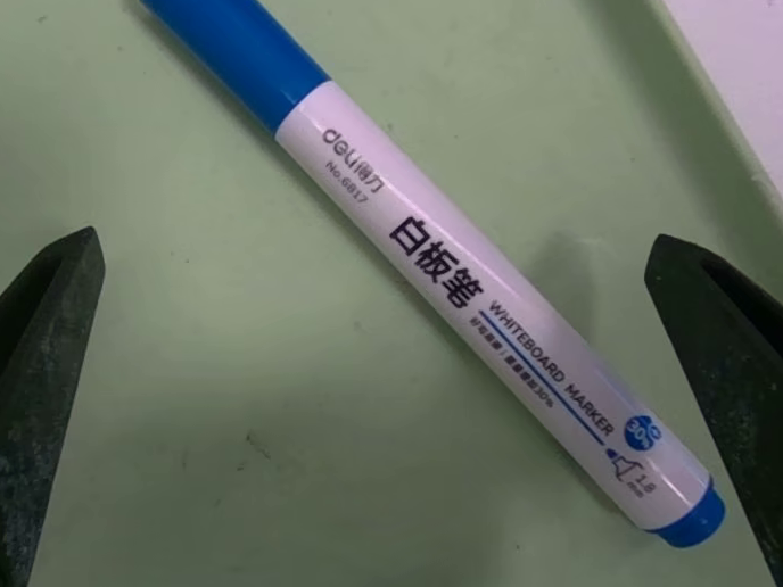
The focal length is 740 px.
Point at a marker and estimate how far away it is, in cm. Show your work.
Position in the image: (487, 284)
Edge pixels: (402, 274), (464, 215)
Span in the image = sqrt((464 - 402)^2 + (274 - 215)^2) = 86 px
True span ≈ 1.6 cm
Distance from the camera = focal length * true span / span in the image = 740 * 1.6 / 86 = 13.8 cm
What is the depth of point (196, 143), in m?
0.147
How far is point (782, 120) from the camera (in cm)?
15.3
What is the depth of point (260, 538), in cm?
14.1
